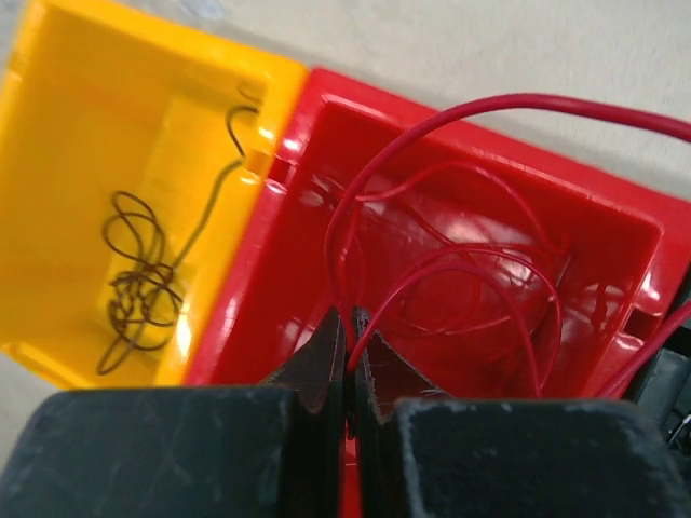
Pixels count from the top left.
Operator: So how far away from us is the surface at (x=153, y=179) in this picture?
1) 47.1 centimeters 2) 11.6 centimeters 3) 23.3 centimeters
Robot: 3
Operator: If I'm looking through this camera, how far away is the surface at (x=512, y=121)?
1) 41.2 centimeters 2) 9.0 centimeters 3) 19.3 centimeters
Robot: 3
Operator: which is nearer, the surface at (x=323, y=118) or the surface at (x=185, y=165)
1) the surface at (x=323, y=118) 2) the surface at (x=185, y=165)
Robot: 1
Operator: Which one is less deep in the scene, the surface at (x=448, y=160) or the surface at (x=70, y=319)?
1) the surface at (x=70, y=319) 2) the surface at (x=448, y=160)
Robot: 2
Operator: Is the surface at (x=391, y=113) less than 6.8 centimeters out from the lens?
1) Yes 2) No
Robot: 2
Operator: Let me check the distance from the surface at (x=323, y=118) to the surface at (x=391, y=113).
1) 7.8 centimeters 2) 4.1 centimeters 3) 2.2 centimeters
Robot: 3
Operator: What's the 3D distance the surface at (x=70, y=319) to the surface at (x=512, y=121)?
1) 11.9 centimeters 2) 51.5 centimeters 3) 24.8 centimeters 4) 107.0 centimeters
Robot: 3
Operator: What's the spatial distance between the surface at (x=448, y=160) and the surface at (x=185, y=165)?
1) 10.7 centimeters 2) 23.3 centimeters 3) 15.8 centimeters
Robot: 3
